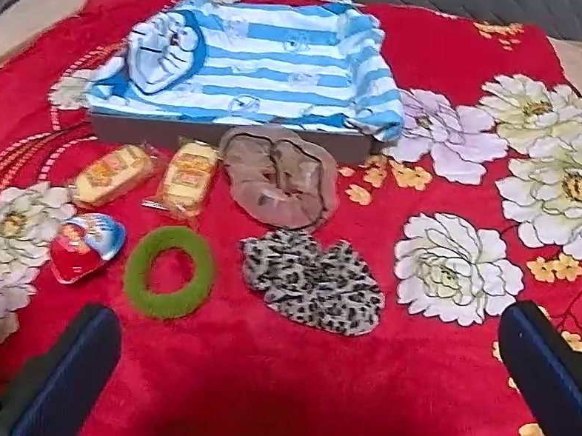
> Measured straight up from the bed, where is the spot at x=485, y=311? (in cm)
0 cm.
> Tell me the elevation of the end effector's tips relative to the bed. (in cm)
18 cm.
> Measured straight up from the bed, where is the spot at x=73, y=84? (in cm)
2 cm.
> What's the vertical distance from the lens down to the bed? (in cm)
30 cm.
